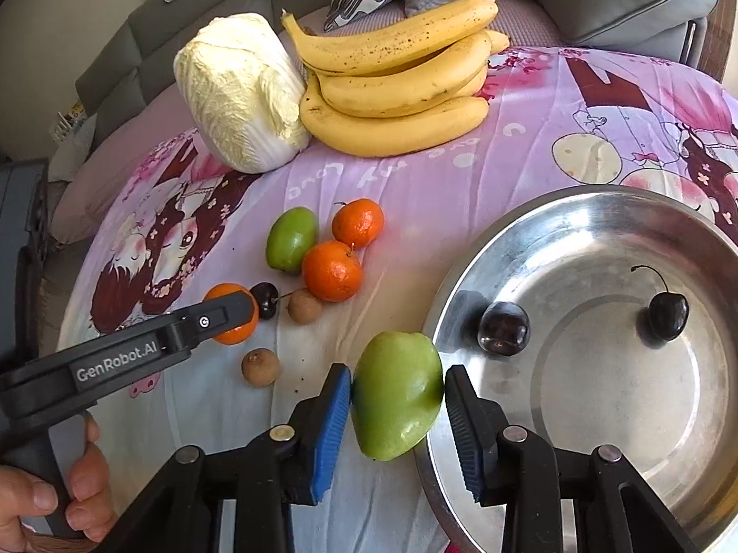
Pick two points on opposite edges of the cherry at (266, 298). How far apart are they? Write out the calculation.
Real size ≈ 2.7 cm
Edges: (261, 282), (273, 317)
Size in the image = √((273 − 261)² + (317 − 282)²) = 37 px
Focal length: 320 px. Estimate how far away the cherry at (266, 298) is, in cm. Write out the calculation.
Distance = focal length × real size / size in the image = 320 × 2.7 / 37 = 23.4 cm
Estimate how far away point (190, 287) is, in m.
0.269
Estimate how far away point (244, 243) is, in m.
0.267
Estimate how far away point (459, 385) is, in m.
0.104
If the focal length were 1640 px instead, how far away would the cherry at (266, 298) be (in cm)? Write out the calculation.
Distance = focal length × real size / size in the image = 1640 × 2.7 / 37 = 119.7 cm
